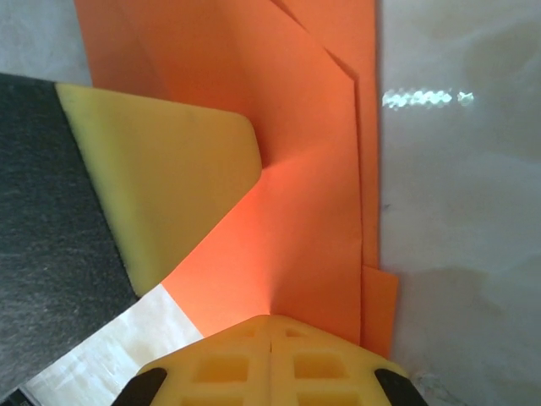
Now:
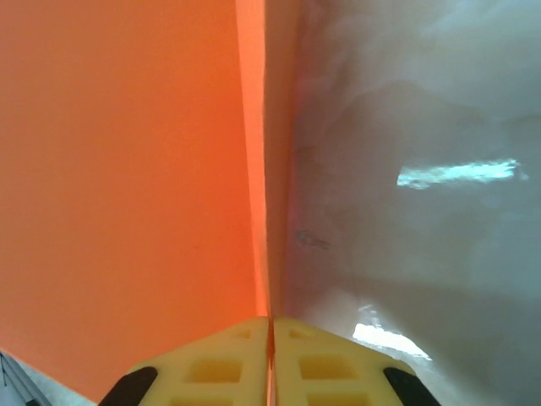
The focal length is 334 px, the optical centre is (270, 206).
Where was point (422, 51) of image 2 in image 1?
out of view
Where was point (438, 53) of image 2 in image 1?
out of view
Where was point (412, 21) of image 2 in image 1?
out of view
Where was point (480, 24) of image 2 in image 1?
out of view
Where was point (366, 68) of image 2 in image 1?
out of view
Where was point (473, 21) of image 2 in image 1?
out of view
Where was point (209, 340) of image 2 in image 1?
on the gripper
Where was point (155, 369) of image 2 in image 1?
on the gripper
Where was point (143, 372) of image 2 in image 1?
on the gripper
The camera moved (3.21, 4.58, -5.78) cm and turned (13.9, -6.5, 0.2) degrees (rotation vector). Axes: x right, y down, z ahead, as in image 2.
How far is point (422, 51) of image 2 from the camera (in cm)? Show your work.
Match in image 1: out of view, so can't triangulate
Estimated depth ≈ 8.5 cm
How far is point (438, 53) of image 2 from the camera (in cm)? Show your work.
Match in image 1: out of view, so can't triangulate
Estimated depth ≈ 8.3 cm
